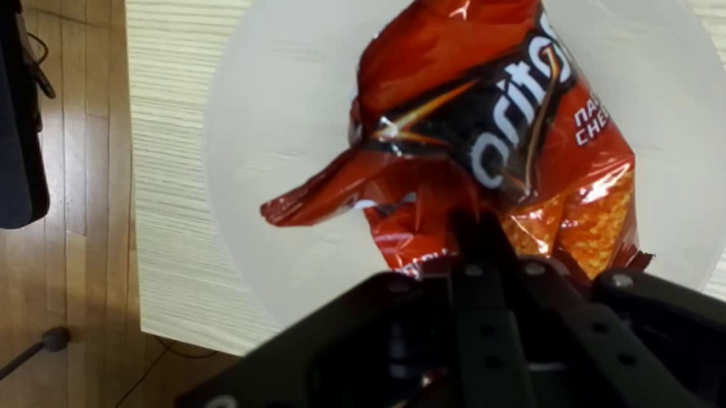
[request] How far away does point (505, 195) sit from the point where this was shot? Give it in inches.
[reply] About 5.9in.
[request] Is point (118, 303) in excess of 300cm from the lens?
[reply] No.
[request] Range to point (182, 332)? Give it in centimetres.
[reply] About 37.7cm.
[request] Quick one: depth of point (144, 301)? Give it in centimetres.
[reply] About 37.6cm.
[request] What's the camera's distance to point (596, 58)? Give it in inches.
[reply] About 9.3in.
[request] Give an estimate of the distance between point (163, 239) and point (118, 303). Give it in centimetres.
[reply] About 119.1cm.
